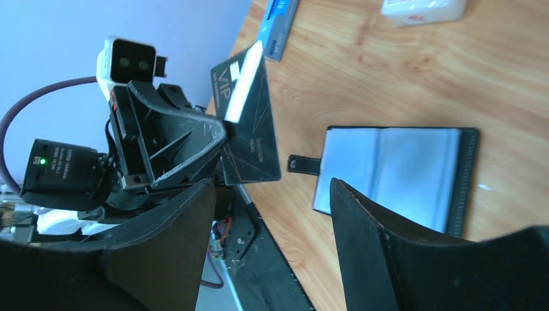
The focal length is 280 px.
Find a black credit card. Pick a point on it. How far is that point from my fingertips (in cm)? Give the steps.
Where the fingertips would meet: pixel (260, 187), depth ~ 14.9 cm
Black credit card: pixel (250, 162), depth ~ 17.8 cm
Ahead = object depth - fingertip depth = 17.8 - 14.9 = 2.9 cm
Right of the fingertips ~ -0.7 cm
Down from the fingertips ~ -1.3 cm
Distance = sqrt(ahead**2 + right**2 + down**2) = sqrt(2.9**2 + (-0.7)**2 + (-1.3)**2) = 3.3 cm
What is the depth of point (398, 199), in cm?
24.6
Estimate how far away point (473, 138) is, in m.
0.215
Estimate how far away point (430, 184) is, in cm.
22.8
